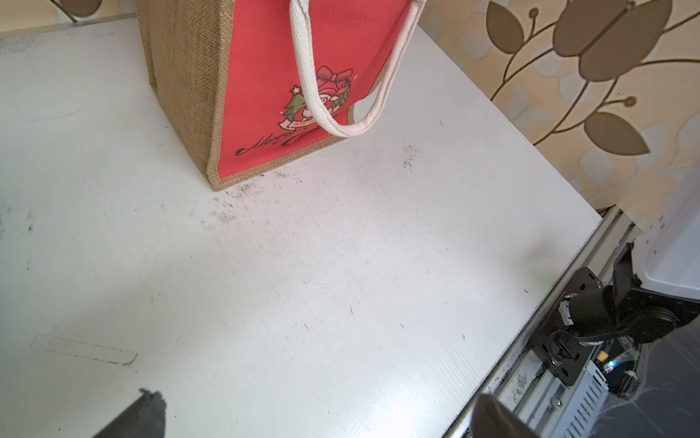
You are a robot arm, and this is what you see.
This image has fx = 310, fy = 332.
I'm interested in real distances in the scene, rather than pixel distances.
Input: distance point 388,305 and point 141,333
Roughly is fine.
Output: The segment joining point 388,305 and point 141,333 has a length of 28 centimeters.
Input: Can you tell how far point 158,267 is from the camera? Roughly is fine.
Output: The distance from the camera to point 158,267 is 32 centimeters.
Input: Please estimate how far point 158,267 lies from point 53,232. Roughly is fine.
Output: The estimated distance from point 53,232 to point 158,267 is 11 centimeters.
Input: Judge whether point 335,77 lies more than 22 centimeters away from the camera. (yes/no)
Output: yes
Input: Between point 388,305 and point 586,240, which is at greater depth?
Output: Out of point 388,305 and point 586,240, the one further from the camera is point 586,240.
